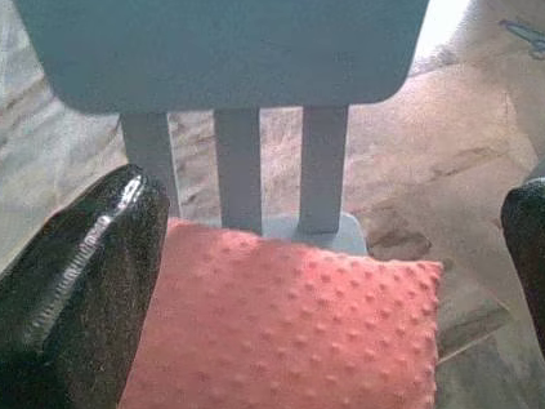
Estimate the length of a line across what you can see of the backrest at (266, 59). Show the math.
True size ≈ 33.9 cm
Edge pixels: (39, 55), (408, 63)
Size in pixels = √((408 − 39)² + (63 − 55)²) = 369 px
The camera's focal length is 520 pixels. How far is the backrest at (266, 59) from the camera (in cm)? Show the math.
Distance from the camera = focal length × true size / size in pixels = 520 × 33.9 / 369 = 47.8 cm
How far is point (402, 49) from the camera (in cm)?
49.7
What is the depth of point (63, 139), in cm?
109.9
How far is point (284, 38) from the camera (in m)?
0.475
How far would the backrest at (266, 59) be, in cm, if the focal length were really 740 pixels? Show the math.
Distance from the camera = focal length × true size / size in pixels = 740 × 33.9 / 369 = 68.0 cm
